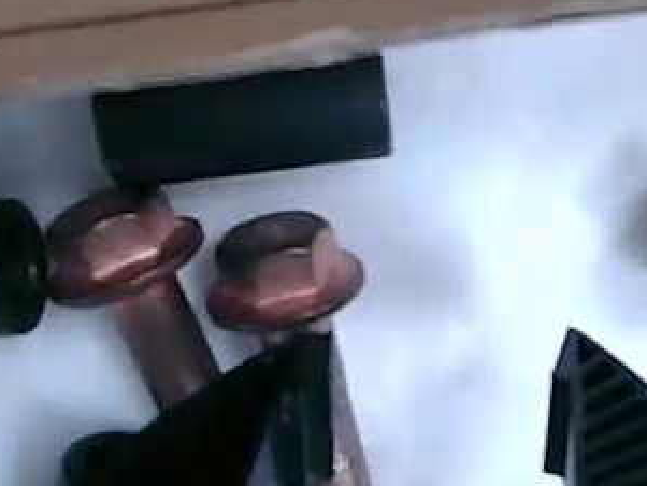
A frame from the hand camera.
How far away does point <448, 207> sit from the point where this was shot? 14 centimetres
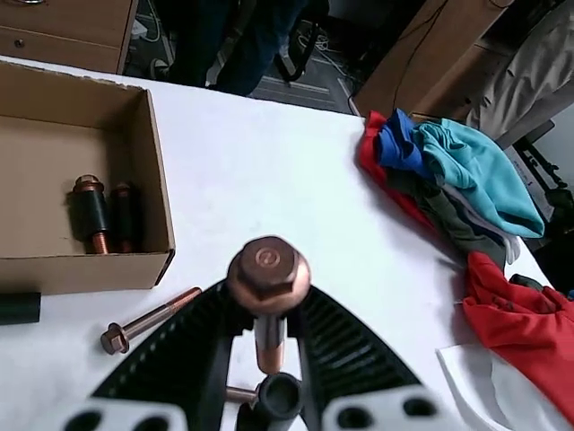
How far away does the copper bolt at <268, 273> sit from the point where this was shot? 11 centimetres
